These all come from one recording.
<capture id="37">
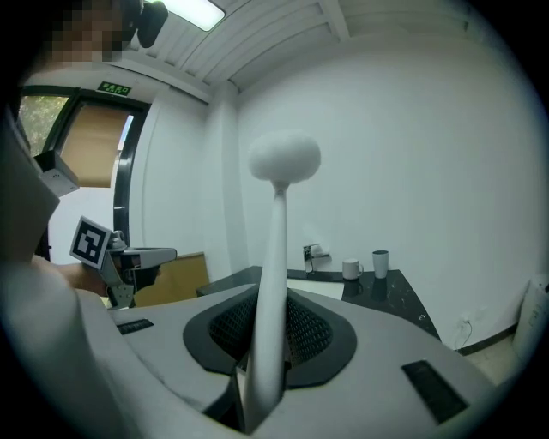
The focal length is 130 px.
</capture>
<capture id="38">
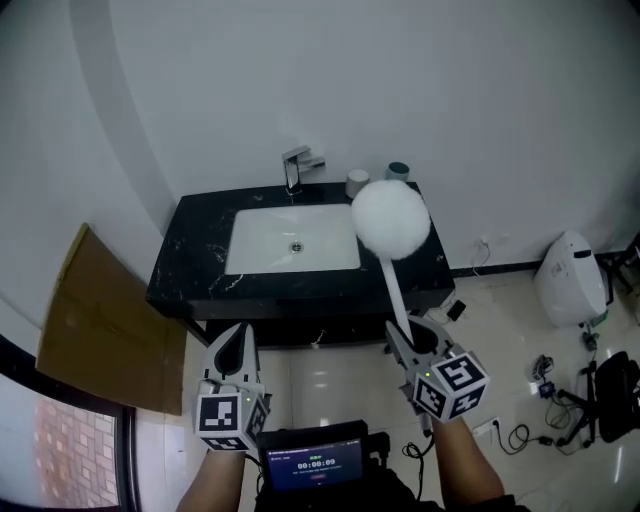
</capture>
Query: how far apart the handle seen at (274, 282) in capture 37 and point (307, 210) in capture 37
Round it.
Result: Roughly 84 cm in a straight line.
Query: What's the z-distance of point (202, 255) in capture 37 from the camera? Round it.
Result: Approximately 120 cm.
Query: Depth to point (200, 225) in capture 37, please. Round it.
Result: It's 122 cm away.
